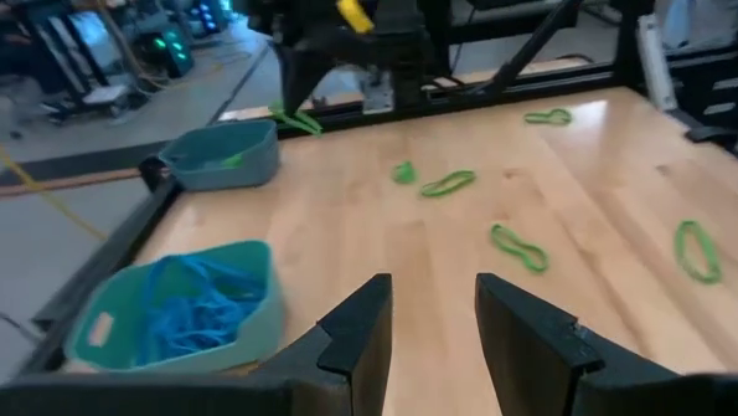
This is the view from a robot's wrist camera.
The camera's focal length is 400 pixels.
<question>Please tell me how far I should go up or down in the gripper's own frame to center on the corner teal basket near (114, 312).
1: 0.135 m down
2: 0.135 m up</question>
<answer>1: 0.135 m down</answer>
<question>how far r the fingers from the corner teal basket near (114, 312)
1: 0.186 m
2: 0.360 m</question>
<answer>2: 0.360 m</answer>
